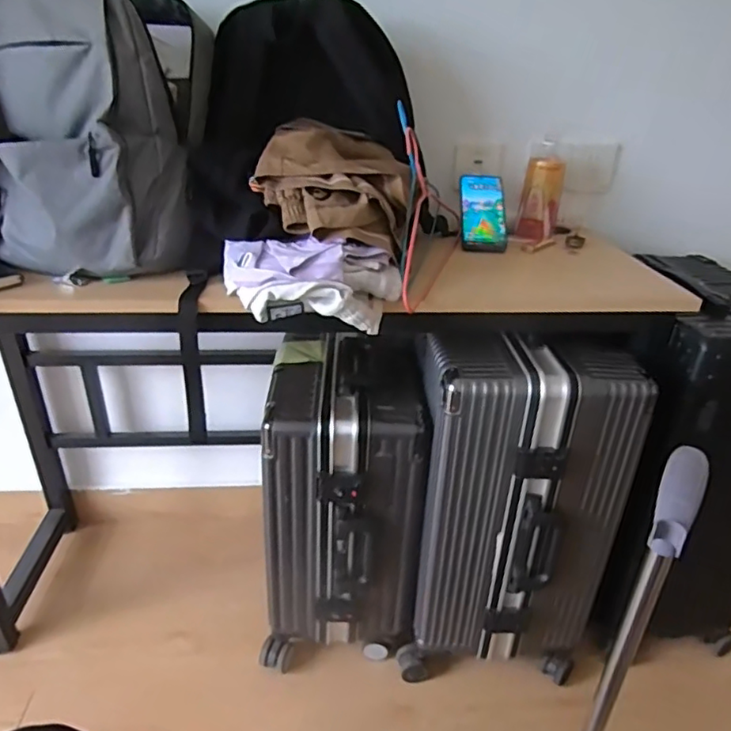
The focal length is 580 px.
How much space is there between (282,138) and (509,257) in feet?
1.357

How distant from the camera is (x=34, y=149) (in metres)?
0.726

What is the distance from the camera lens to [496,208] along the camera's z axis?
1.009 m

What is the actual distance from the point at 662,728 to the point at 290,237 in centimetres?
103.9

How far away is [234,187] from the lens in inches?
31.31

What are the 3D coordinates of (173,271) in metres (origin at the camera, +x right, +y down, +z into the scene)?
(-0.272, -0.133, 0.816)

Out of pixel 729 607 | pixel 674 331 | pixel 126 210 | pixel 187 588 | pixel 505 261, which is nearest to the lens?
pixel 126 210

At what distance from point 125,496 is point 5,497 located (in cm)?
23.9

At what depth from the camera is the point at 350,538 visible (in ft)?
3.015

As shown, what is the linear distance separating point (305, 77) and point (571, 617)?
0.989 meters

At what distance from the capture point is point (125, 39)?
27.63 inches

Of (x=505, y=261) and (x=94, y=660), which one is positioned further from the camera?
(x=94, y=660)

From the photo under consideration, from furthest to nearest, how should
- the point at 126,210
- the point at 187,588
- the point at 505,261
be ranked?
the point at 187,588 → the point at 505,261 → the point at 126,210

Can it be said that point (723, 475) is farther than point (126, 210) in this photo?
Yes

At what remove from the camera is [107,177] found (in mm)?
740

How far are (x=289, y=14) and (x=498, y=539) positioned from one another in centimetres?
83.2

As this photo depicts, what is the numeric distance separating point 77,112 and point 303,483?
593mm

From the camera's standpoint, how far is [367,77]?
0.867 m

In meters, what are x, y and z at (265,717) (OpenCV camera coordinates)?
(-0.173, 0.606, 0.992)

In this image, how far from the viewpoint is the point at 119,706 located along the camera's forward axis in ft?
3.225

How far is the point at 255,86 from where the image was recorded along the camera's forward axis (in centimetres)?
84.2

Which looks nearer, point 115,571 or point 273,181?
point 273,181

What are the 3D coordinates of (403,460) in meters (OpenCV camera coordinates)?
(0.057, 0.141, 0.857)
